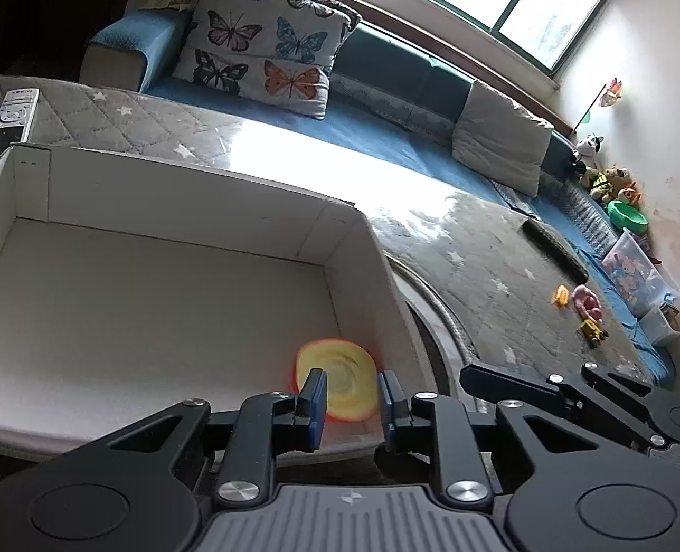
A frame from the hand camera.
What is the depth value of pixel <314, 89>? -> 137.9 centimeters
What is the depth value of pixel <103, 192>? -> 23.9 centimeters
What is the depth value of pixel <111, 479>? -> 5.8 centimeters
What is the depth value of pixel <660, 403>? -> 13.4 centimeters
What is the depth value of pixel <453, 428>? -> 8.3 centimeters
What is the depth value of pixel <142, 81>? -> 93.5 centimeters
